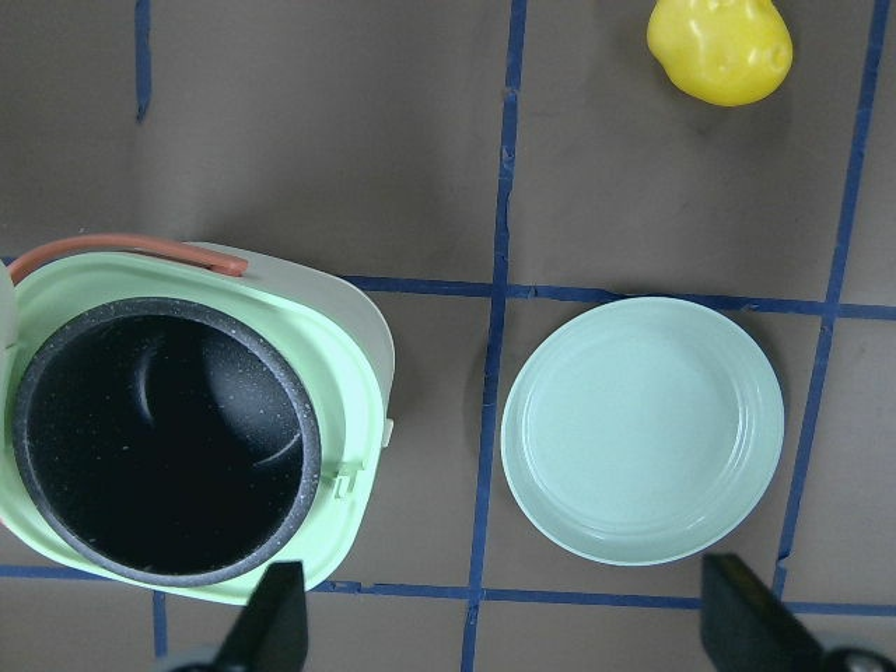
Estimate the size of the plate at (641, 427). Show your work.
Actual size ≈ 20.2 cm
Edges: (501, 431), (783, 431)
Apparent size = 783 - 501 = 282 px
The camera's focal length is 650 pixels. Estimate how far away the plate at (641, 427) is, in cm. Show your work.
Distance = focal length · actual size / apparent size = 650 · 20.2 / 282 = 46.6 cm
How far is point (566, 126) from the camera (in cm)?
43.5
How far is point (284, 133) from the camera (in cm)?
43.4
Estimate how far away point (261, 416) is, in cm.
42.0
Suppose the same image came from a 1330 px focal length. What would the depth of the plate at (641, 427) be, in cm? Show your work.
Distance = focal length · actual size / apparent size = 1330 · 20.2 / 282 = 95.3 cm
